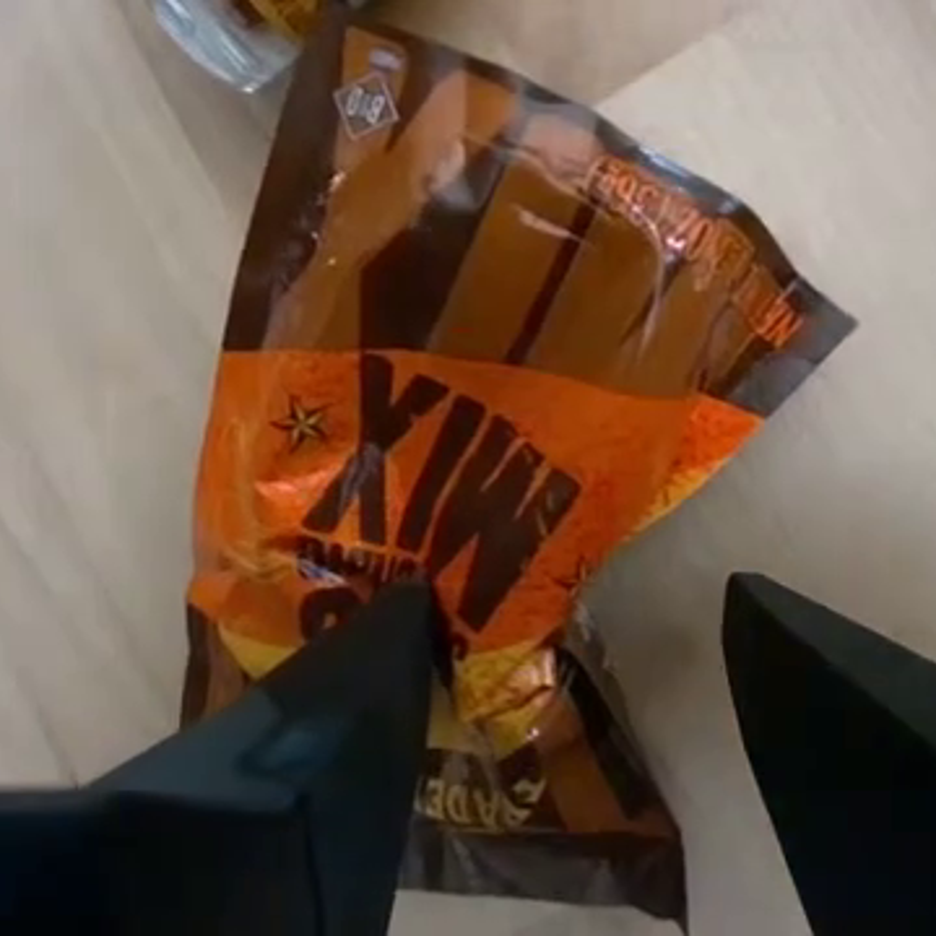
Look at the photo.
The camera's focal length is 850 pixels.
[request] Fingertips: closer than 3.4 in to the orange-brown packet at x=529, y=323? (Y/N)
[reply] Y
